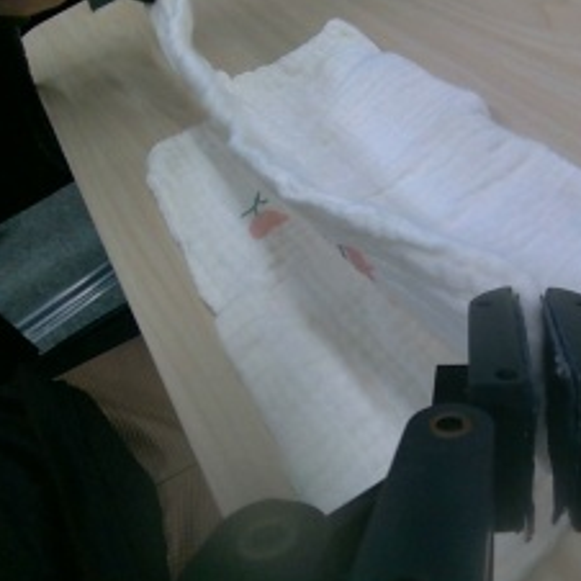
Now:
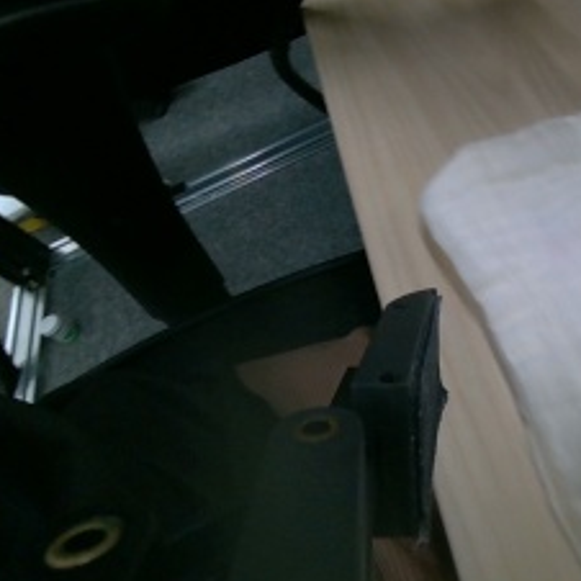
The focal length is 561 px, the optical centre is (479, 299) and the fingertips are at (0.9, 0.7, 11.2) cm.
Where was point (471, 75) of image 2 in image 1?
[160, 102]
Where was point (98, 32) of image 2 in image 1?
out of view
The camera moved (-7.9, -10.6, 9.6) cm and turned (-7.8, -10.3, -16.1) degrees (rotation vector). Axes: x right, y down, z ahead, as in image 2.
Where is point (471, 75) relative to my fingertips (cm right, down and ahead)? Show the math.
In image 1: (160, 102)
Lens distortion: small
Without the rotation = (160, 102) rotated by (7.8, 10.3, 16.1) degrees = (340, -38)
Shift in x = 340 - 471 = -131 px
Pixels from centre = 340 - 479 = -139 px
Depth = (focal length * move right - pixels from centre * move ahead) / shift = (561 * (-7.9) - (-139) * 9.6) / (-131) = (-4431.9 - (-1334.4)) / (-131) = -3097.5 / (-131) = 23.6 cm
Right of the camera = (x - centre x) * depth / focal length = (471 - 479) * 23.6 / 561 = -0.3 cm
Down from the camera = (y - centre y) * depth / focal length = (75 - 299) * 23.6 / 561 = -9.4 cm
Offset = (right, down, depth) - fingertips = (-0.3, -9.4, 23.6) - (0.9, 0.7, 11.2) = (-1.2, -10.1, 12.4) cm
Would closing now pinch that exact spot? no
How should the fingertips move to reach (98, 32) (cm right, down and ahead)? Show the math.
In image 1: out of view, so can't triangulate
Depth ≈ 25.1 cm
Right of the camera ≈ -17.2 cm
Down from the camera ≈ -12.1 cm
Offset = (right, down, depth) - fingertips = (-17.2, -12.1, 25.1) - (0.9, 0.7, 11.2) = (-18.1, -12.8, 13.9) cm
Would closing now pinch that exact spot? no
